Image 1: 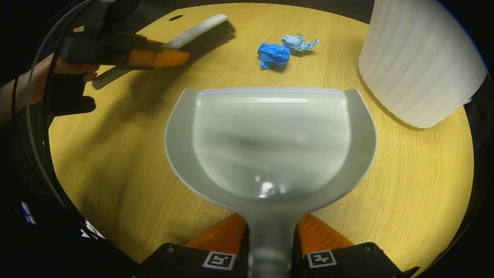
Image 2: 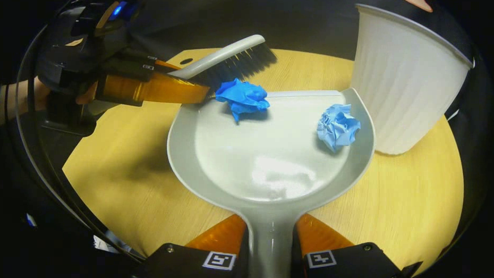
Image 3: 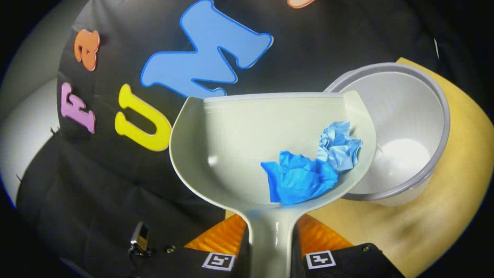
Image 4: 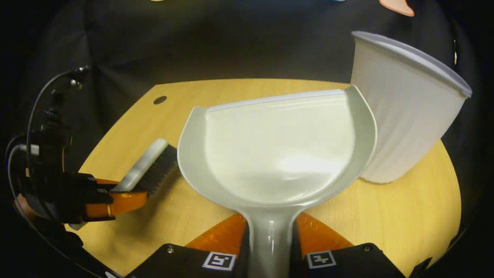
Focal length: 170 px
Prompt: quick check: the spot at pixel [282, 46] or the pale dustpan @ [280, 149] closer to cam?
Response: The pale dustpan @ [280, 149]

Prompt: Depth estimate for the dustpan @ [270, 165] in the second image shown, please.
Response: 16.5 cm

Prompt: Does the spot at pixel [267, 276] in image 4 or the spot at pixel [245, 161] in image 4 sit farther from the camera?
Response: The spot at pixel [245, 161] in image 4

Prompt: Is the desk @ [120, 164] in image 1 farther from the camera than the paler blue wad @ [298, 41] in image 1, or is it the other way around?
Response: The paler blue wad

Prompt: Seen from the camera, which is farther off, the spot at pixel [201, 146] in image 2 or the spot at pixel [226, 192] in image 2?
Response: The spot at pixel [201, 146] in image 2

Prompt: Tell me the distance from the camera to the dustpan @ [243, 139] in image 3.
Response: 17.4 cm

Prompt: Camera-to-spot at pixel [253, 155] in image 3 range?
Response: 16.7 cm

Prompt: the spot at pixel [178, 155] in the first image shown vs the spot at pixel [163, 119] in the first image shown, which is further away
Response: The spot at pixel [163, 119] in the first image shown

